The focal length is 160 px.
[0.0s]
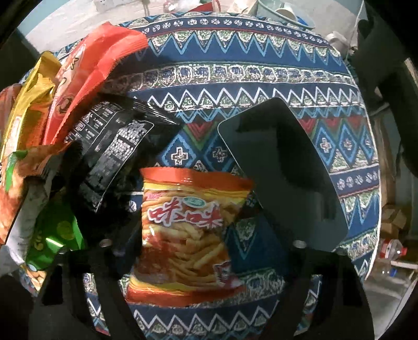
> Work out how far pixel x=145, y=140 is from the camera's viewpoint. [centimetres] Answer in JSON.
{"result_cm": 11.4}
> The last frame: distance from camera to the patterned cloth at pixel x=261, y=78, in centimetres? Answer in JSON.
{"result_cm": 14.2}
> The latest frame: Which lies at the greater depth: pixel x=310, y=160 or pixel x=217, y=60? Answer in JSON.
{"result": "pixel x=217, y=60"}
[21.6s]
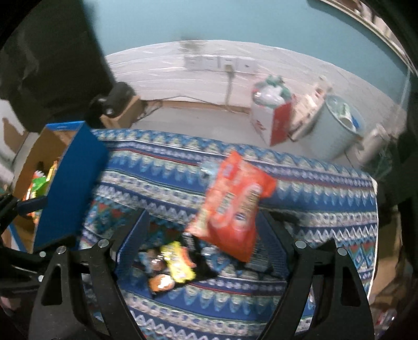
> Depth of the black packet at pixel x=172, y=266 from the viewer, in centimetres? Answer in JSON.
{"result_cm": 19.8}
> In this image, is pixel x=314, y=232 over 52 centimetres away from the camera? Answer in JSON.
{"result": false}
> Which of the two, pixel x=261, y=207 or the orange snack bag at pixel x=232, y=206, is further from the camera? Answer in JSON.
{"result": "pixel x=261, y=207"}
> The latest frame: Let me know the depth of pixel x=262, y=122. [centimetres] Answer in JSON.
{"result_cm": 61.8}
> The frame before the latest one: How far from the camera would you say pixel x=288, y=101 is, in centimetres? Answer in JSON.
{"result_cm": 13.7}
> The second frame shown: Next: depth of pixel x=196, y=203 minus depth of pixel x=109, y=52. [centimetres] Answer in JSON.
{"result_cm": -36.3}
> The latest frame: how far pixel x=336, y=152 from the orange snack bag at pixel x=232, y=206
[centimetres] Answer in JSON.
{"result_cm": 73.5}
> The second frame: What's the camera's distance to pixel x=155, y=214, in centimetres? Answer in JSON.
{"result_cm": 26.3}
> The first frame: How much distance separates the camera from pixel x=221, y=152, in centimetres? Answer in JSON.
{"result_cm": 13.4}
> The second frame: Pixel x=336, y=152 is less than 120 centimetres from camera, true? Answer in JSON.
{"result": true}
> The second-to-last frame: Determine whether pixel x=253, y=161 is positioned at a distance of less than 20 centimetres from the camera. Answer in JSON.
{"result": true}
